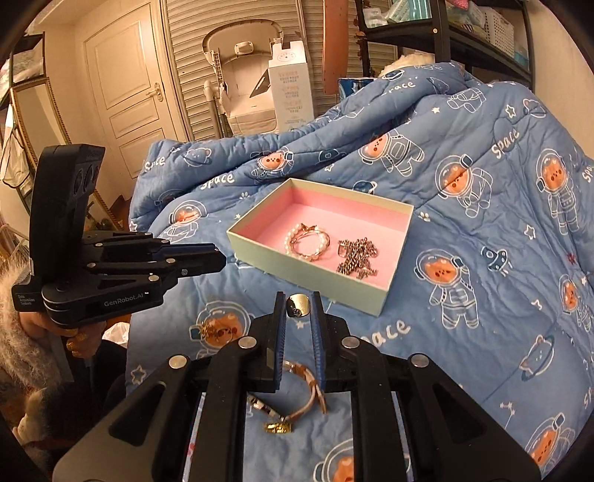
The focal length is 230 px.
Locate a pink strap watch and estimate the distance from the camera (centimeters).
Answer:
(297, 400), 16.5 centimeters

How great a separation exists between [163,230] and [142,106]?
2.043 m

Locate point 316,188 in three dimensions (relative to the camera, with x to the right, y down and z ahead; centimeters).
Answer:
(3.0, -7.9, 34.7)

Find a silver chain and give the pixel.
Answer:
(356, 255)

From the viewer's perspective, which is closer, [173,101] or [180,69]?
[180,69]

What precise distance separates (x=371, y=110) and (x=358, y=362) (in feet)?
1.375

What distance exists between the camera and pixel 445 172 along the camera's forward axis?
0.960ft

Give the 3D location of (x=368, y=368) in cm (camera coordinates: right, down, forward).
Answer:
(2.4, 4.2, 6.3)

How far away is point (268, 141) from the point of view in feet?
1.433

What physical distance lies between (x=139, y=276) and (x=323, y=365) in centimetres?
11.7

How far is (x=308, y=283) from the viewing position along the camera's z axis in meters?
0.246

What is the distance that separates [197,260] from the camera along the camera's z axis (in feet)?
0.540

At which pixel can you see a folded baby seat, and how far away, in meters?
[244, 81], 1.152 meters

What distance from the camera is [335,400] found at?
16.0cm

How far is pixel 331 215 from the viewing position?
35.5cm

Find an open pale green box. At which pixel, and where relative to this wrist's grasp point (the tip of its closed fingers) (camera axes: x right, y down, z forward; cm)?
(297, 274), offset (0.0, 0.2, 11.7)

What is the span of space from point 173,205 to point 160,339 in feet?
0.859

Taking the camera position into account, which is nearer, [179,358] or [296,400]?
[179,358]

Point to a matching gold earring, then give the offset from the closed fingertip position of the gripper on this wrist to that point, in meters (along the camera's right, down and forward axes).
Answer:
[297, 305], offset (0.000, -0.001, -0.009)

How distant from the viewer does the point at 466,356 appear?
0.160 metres

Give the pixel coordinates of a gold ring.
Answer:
[307, 239]

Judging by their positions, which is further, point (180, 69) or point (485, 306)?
point (180, 69)

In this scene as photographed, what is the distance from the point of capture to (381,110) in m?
0.353
